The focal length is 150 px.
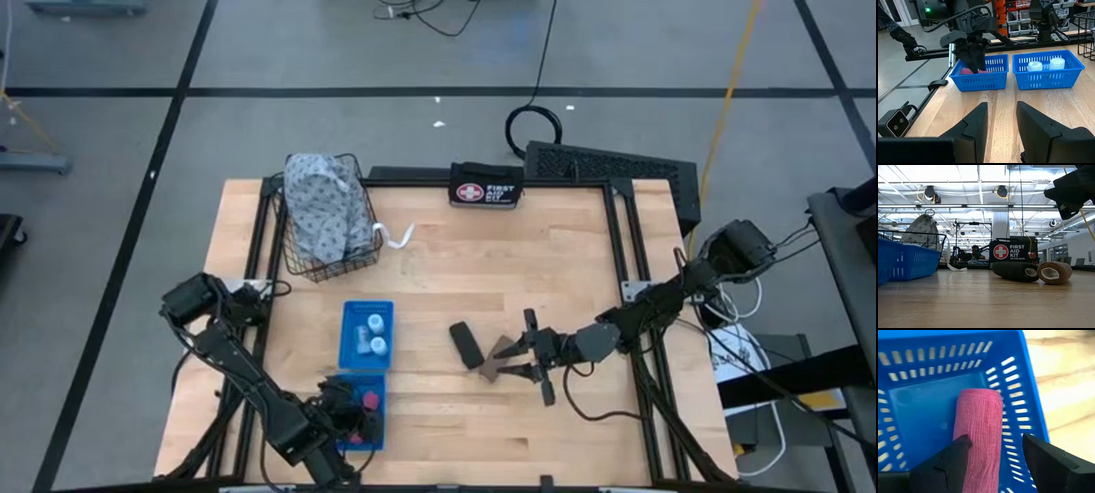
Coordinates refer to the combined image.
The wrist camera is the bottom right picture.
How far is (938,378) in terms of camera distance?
0.455 ft

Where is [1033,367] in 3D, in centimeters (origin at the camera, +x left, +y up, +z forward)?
(-6.0, 5.6, 18.9)

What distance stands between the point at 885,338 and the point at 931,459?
2.66 inches

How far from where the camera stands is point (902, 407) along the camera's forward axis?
12.6cm

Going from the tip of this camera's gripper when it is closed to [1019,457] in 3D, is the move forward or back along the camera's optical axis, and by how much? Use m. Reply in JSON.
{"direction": "forward", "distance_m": 0.032}

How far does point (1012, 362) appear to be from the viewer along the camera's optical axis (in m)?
0.119

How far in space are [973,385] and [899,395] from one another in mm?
69

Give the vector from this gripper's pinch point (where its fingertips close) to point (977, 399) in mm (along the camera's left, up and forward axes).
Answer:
(14, 30, 6)

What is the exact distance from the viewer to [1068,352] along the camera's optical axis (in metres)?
0.216

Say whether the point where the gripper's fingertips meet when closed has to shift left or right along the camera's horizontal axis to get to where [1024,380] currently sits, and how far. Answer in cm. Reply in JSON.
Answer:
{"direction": "right", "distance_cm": 2.2}

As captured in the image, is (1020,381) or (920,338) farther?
(1020,381)

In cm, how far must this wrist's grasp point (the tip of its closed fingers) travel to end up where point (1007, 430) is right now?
4.2

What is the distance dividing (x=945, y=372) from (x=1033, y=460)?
10.5cm

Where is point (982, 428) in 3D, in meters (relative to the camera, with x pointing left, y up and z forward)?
(0.003, -0.013, 0.113)

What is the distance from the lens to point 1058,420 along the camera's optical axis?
0.672ft

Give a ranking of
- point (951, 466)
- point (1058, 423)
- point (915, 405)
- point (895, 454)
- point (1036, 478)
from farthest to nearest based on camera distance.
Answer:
point (1058, 423) > point (915, 405) > point (895, 454) > point (1036, 478) > point (951, 466)

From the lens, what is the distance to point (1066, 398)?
212 millimetres

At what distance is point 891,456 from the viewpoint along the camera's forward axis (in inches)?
4.03

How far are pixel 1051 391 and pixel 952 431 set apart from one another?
0.142m

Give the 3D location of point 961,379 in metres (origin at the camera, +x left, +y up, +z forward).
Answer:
(0.026, 0.032, 0.149)

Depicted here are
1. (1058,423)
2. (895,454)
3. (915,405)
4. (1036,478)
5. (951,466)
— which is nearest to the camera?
(951,466)

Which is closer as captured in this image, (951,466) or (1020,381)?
(951,466)

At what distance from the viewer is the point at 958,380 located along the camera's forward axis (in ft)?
0.484

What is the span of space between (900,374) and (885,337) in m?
0.042

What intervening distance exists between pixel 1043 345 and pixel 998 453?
0.159m

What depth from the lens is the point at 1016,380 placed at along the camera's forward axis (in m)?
0.120
